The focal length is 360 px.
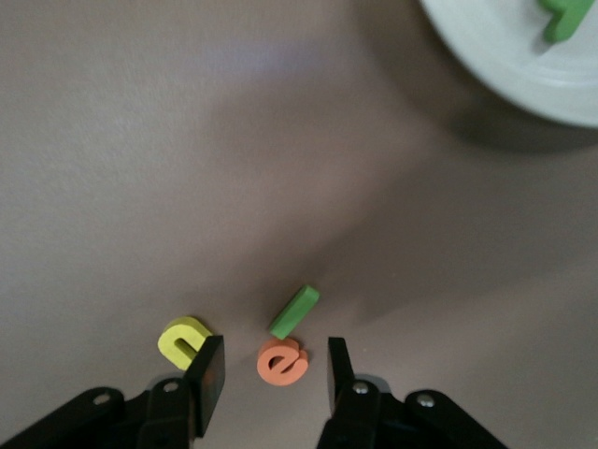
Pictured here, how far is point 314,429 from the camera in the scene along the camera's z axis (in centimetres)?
21.5

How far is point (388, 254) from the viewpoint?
183 millimetres

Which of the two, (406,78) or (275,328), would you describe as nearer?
(406,78)

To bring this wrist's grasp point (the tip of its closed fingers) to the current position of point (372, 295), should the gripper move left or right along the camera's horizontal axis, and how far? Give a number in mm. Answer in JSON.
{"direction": "right", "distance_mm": 48}

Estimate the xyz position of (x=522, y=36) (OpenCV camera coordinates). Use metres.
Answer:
(0.092, -0.079, 0.149)

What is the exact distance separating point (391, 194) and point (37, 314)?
0.187 m

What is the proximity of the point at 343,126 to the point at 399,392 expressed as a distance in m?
0.155

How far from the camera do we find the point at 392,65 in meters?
0.155

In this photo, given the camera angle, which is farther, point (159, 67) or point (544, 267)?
point (544, 267)

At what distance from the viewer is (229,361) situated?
0.647ft

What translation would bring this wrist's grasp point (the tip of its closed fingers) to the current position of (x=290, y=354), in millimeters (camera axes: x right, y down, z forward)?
(5, 8, 26)

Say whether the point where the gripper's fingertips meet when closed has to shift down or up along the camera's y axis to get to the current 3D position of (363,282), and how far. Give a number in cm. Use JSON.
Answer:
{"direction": "up", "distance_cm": 3.1}

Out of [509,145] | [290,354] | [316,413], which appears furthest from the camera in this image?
[316,413]

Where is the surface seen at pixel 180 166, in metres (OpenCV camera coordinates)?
(-0.055, -0.027, 0.164)

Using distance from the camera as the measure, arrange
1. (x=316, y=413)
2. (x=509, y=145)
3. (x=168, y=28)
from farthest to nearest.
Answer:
(x=316, y=413) → (x=509, y=145) → (x=168, y=28)

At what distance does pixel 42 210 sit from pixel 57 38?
0.246ft

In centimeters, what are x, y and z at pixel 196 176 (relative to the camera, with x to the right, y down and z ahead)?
(-4.8, -2.3, 16.6)

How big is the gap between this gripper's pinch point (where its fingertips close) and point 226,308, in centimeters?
4.0

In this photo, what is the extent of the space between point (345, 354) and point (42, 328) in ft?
0.514

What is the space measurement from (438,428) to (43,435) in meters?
0.104

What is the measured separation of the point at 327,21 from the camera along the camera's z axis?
0.149 meters

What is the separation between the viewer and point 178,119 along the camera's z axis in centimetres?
15.8

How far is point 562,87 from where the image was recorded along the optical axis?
0.152 metres

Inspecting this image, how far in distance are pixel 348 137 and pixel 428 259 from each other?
0.247 ft

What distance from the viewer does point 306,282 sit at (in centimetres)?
18.5

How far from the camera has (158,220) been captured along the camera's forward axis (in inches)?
6.72

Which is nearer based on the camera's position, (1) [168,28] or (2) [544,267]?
(1) [168,28]
